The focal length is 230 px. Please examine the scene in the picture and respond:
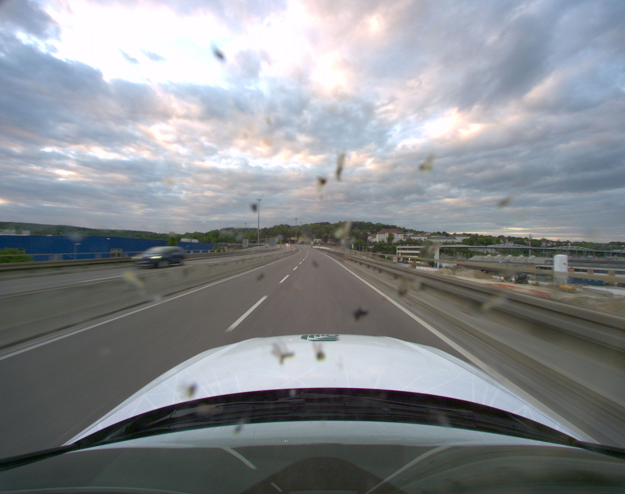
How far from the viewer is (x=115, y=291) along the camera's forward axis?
6.58 meters

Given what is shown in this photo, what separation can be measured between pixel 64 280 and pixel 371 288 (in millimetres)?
13771

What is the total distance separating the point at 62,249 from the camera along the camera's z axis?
5543 centimetres

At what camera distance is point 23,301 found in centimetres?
457

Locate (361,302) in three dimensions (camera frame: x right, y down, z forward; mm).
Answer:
(1204, 1530, 6385)

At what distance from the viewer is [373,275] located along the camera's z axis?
434 inches

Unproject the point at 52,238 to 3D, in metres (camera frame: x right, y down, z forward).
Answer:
(-62.40, -1.70, 55.17)

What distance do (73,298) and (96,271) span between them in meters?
12.7

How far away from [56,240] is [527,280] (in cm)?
12776

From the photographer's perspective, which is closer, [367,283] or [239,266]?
[367,283]

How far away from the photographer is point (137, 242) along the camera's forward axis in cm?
6903

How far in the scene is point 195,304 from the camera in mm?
6546

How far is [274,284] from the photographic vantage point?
9949 mm

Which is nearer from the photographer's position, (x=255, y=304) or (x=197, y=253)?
(x=255, y=304)

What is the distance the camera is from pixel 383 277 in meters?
10.2

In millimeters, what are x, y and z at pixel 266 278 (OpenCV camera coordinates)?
(-2539, 1648, 11832)

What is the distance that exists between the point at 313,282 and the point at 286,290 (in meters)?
2.13

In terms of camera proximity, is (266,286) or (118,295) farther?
(266,286)

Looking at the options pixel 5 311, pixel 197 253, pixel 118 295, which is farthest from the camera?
pixel 197 253

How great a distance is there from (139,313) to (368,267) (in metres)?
11.8

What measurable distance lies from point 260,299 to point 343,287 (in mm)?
3351

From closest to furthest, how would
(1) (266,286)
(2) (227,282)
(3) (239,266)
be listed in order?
(1) (266,286) → (2) (227,282) → (3) (239,266)

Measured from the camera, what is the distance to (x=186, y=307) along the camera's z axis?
20.0 feet
